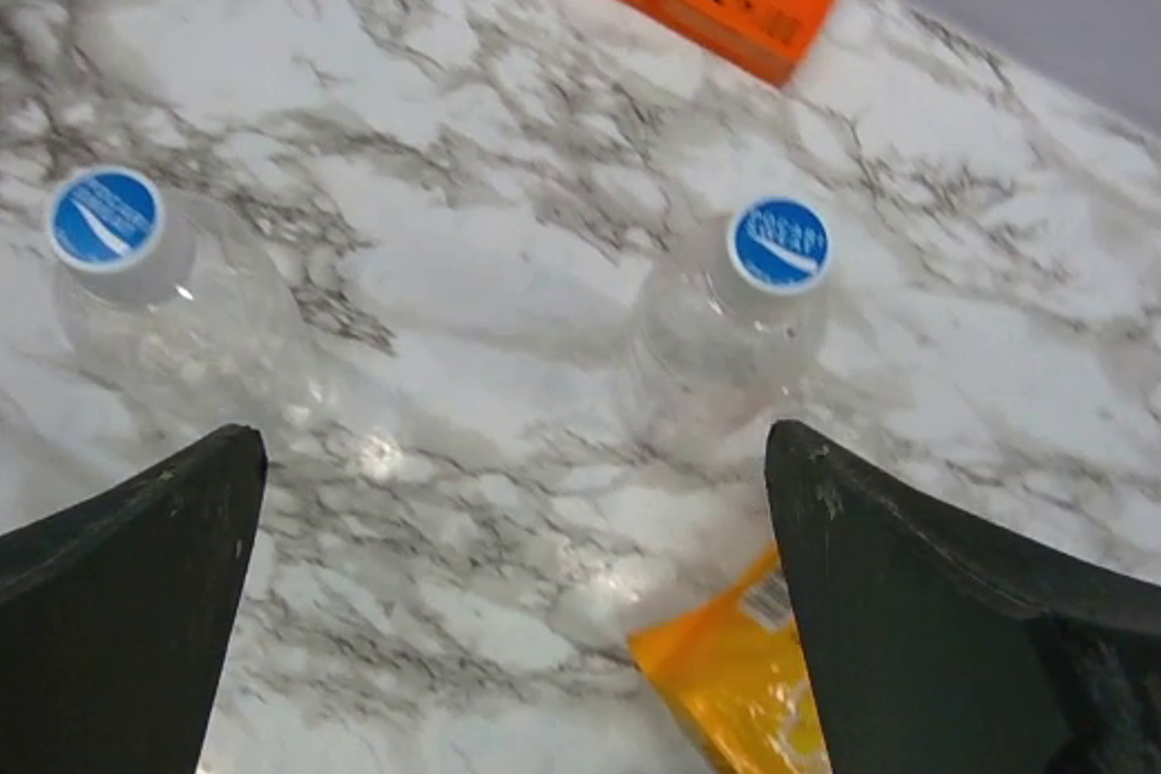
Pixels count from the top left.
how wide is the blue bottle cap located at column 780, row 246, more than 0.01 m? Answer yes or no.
Yes.
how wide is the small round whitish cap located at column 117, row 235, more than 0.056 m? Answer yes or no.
No.
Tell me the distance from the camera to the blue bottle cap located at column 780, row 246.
0.244 m.
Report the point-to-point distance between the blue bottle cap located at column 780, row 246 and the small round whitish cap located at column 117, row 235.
0.173 m.
